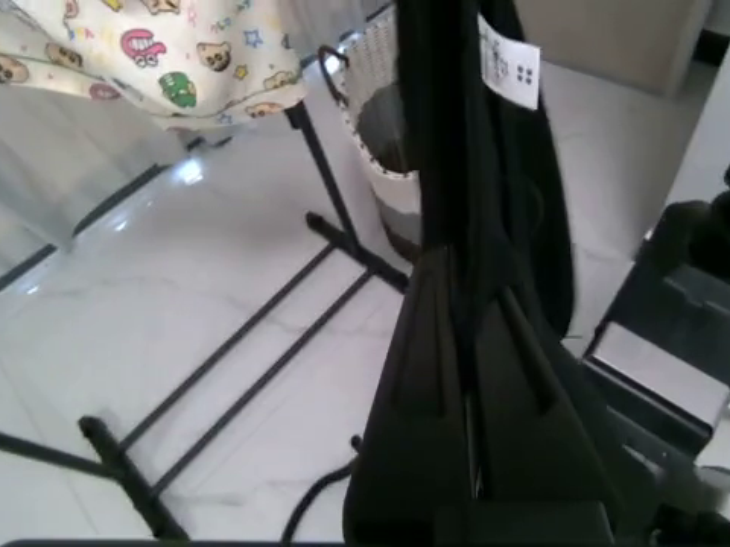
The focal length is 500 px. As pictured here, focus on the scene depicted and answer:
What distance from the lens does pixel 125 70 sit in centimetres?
66.2

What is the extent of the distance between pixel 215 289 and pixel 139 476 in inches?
18.43

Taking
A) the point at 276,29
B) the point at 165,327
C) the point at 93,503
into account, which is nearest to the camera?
the point at 276,29

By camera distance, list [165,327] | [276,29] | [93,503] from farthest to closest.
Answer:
[165,327], [93,503], [276,29]

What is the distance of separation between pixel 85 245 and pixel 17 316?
25.8 cm

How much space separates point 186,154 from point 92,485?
3.172 feet

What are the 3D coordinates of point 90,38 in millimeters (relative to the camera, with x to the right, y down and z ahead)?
(-339, -293, 642)

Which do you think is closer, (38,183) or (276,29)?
(276,29)

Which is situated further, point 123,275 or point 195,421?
point 123,275

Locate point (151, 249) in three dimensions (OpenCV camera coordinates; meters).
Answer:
(-0.601, -0.067, 1.458)

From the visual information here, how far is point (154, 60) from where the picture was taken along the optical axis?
25.77 inches

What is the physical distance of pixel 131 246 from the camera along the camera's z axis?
148.3cm

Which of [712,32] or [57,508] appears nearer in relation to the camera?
[57,508]

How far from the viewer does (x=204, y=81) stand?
2.199 feet

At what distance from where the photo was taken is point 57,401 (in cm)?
124.6

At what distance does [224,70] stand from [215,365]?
739 mm

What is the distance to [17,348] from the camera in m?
1.364

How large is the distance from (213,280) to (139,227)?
1.166 feet

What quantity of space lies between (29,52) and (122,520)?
0.878 m

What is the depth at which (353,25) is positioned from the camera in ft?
5.968

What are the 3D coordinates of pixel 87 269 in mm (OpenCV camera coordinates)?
(-781, -11, 1466)

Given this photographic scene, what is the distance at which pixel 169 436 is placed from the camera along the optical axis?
112.4 cm

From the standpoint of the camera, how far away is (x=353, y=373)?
3.643 ft
